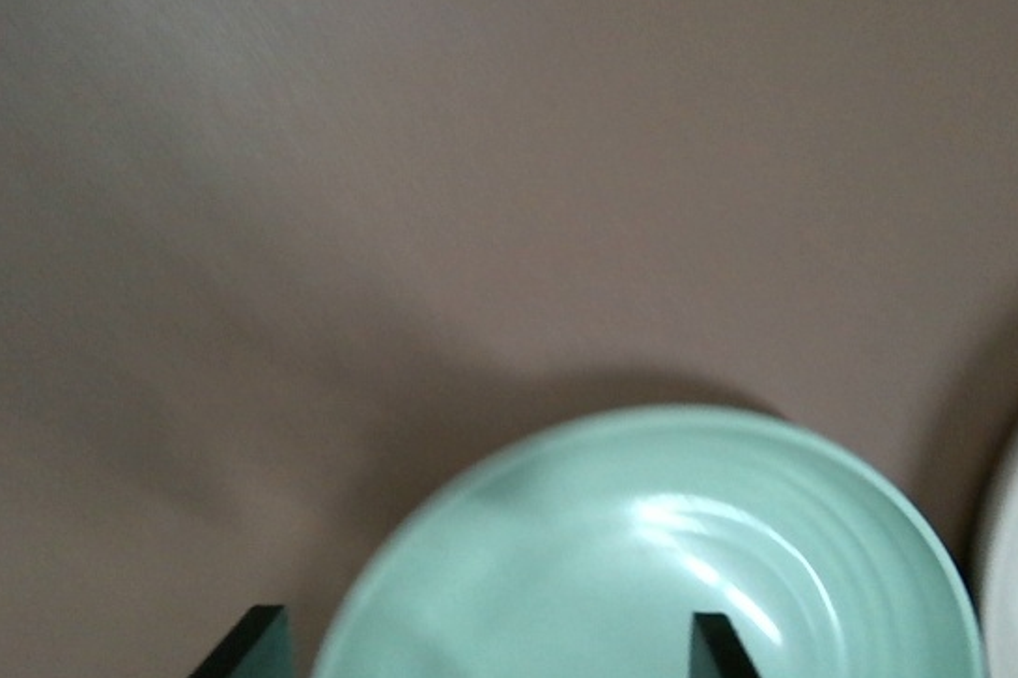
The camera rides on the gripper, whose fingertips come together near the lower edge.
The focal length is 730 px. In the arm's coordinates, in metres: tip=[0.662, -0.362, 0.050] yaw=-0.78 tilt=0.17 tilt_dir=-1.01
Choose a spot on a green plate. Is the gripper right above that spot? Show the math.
Green plate: at (503, 658)
Going straight down, the gripper lands at: (473, 569)
Error right in the image ≈ 0.008 m
Error up in the image ≈ -0.030 m
Image right, in the arm's axes = (cos(yaw), sin(yaw)) = (cos(-0.78), sin(-0.78)) = (0.711, -0.703)
Image up, in the arm's axes = (-sin(yaw), cos(yaw)) = (0.703, 0.711)
Move = error right × image right + error up × image up = 0.008 × (0.711, -0.703) + (-0.030) × (0.703, 0.711) = (-0.015, -0.027) m
Goal = tip + move = (0.662, -0.362) + (-0.015, -0.027) = (0.647, -0.389) m
Distance to move = √((-0.015)² + (-0.027)²) = 0.031 m
Lined up (within 0.02 m)? 0.031 ≥ 0.02, so no
